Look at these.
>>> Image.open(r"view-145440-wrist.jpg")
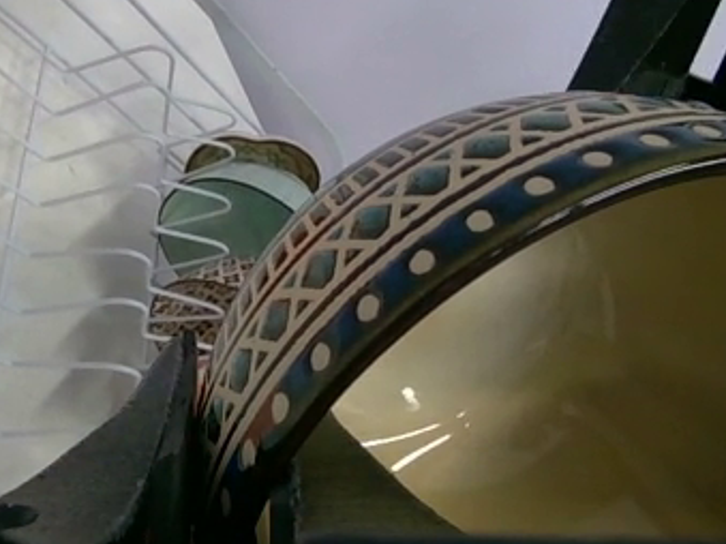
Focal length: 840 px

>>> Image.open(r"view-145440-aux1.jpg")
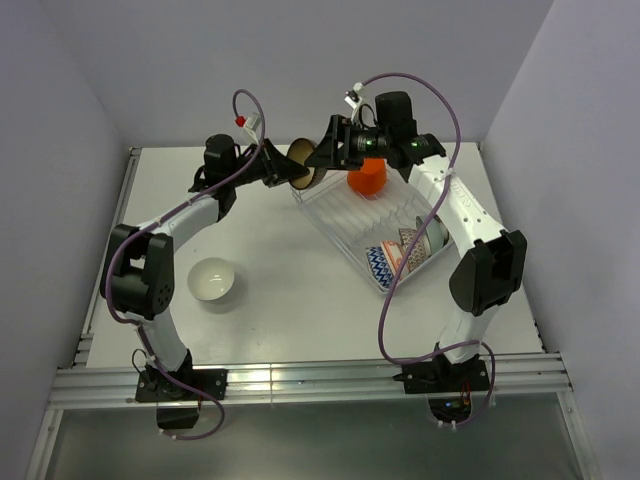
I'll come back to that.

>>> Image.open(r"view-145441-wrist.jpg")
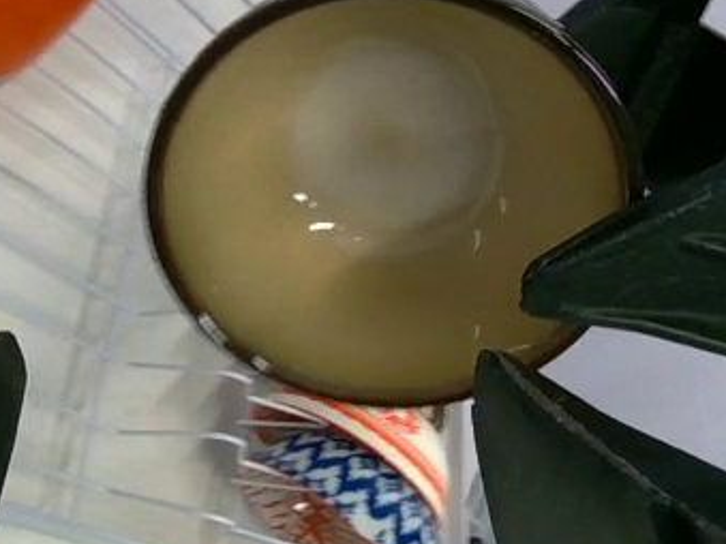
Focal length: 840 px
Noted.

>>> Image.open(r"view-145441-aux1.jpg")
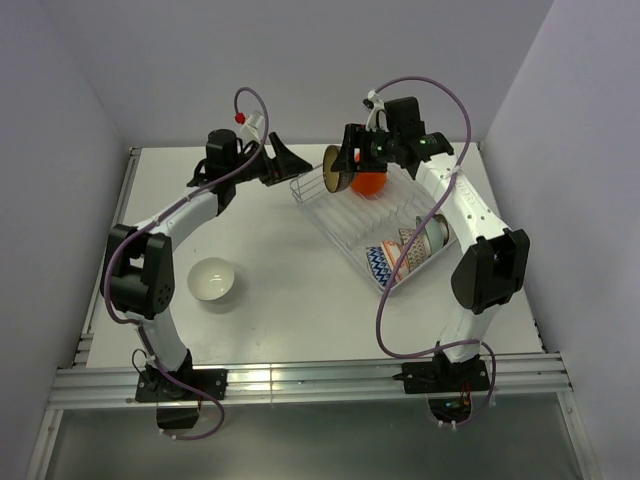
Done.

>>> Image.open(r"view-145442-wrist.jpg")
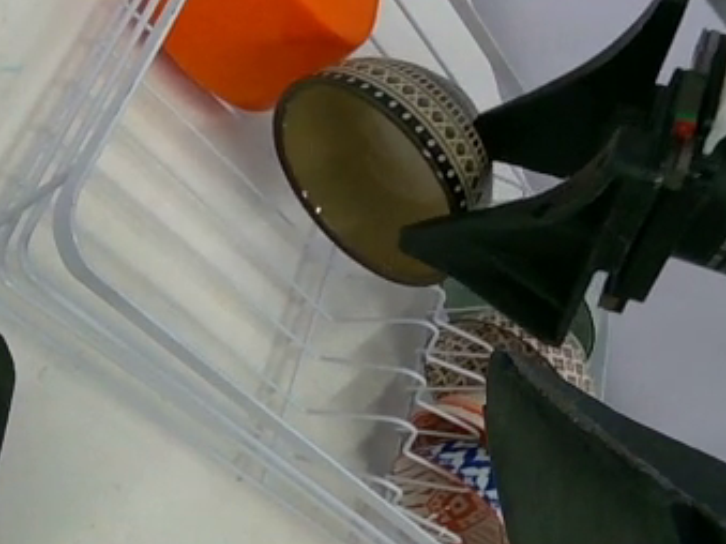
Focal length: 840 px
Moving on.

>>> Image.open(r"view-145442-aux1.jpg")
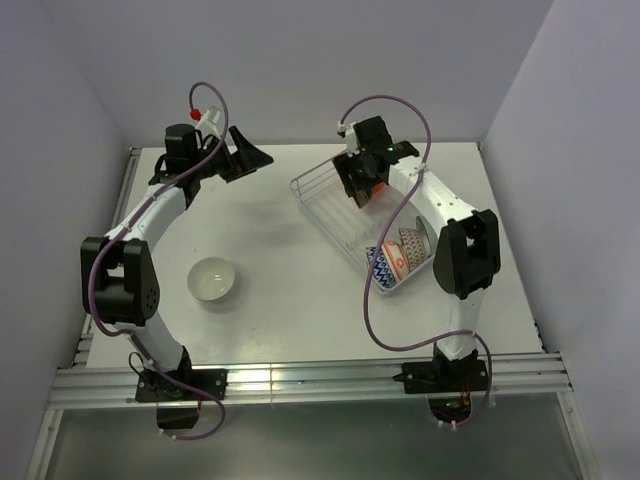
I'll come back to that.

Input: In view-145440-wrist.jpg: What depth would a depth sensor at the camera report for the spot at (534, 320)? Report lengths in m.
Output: 0.171 m
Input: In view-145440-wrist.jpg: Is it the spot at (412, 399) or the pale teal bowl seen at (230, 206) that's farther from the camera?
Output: the pale teal bowl seen at (230, 206)
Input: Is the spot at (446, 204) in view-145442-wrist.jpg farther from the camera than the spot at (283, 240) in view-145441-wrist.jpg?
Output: yes
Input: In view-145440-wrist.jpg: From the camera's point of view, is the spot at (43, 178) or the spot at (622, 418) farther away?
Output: the spot at (43, 178)
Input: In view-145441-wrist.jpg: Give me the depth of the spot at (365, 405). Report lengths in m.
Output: 0.218 m
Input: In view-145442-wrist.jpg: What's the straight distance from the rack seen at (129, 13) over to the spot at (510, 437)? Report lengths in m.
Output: 0.366 m
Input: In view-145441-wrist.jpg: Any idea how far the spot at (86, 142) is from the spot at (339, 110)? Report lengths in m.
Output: 0.282 m
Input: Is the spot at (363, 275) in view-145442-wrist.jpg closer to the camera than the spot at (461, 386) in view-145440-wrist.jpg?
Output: no
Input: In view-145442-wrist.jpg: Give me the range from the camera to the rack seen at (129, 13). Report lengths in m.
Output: 0.428 m
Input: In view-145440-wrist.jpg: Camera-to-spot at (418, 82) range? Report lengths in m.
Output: 0.732 m
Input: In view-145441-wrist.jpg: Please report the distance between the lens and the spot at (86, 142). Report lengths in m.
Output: 0.434 m
